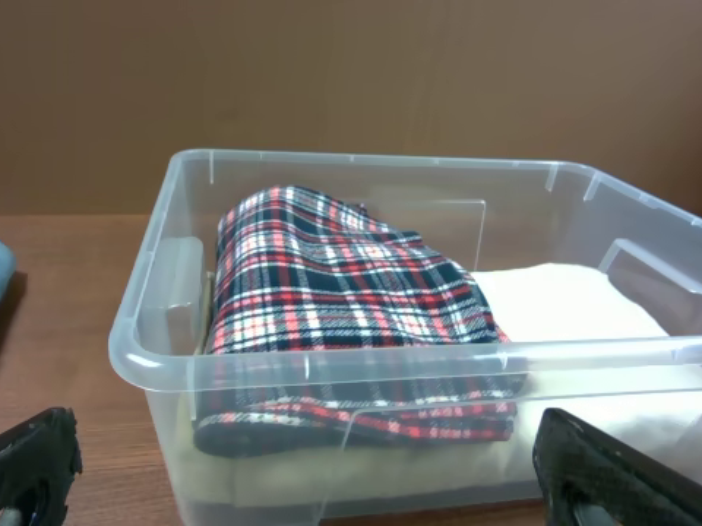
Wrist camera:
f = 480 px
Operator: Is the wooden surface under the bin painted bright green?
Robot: No, the wooden surface under the bin is brown.
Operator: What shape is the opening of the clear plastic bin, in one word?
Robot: Rectangular
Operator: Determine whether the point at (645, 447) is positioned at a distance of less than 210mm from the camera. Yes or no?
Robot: no
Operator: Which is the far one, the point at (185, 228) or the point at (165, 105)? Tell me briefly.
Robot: The more distant is the point at (165, 105).
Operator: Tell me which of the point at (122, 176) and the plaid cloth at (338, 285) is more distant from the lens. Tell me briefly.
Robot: Looks like the point at (122, 176).
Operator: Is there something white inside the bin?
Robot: Yes, on the right side.
